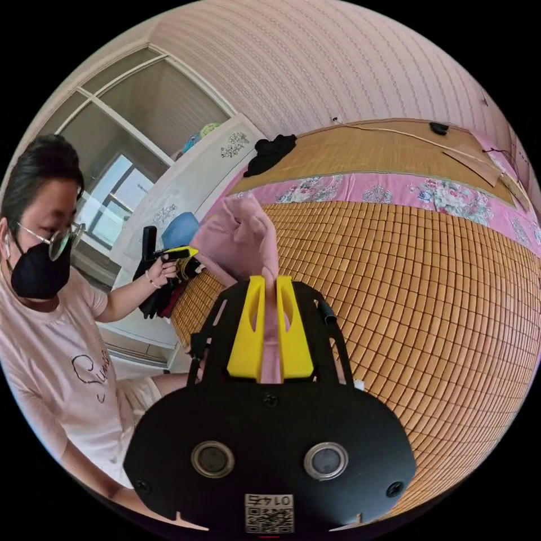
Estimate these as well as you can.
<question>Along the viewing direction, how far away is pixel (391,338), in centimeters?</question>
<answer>27.3</answer>
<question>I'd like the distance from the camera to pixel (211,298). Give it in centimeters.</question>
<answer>69.2</answer>
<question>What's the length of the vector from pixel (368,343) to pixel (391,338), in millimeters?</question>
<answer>53</answer>
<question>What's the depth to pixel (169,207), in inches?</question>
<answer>41.7</answer>
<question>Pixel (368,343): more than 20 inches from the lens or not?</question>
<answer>no</answer>
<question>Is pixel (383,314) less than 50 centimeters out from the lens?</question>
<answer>yes</answer>
